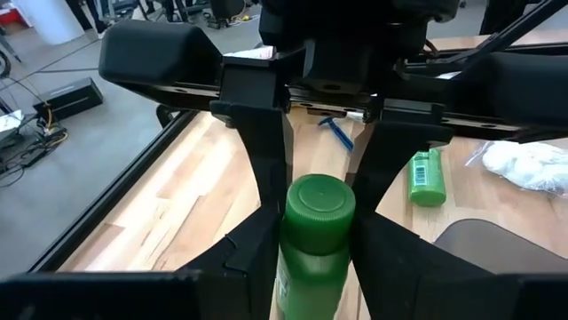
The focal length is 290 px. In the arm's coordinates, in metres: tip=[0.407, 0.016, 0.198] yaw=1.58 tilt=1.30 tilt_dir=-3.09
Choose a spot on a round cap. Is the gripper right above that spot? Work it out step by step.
Round cap: at (318, 206)
Going straight down, the gripper lands at: (312, 213)
Error right in the image ≈ 0.002 m
Error up in the image ≈ -0.011 m (as if seen from straight overhead; perspective puts the point's pixel above the landing spot)
Image right, in the arm's axes = (cos(yaw), sin(yaw)) = (cos(1.58), sin(1.58)) = (-0.009, 1.000)
Image up, in the arm's axes = (-sin(yaw), cos(yaw)) = (-1.000, -0.009)
Move = error right × image right + error up × image up = 0.002 × (-0.009, 1.000) + (-0.011) × (-1.000, -0.009) = (0.011, 0.002) m
Target = tip + move = (0.407, 0.016) + (0.011, 0.002) = (0.418, 0.018) m
Length of the move = √(0.011² + 0.002²) = 0.011 m
Lined up (within 0.02 m)? 0.011 < 0.02, so yes
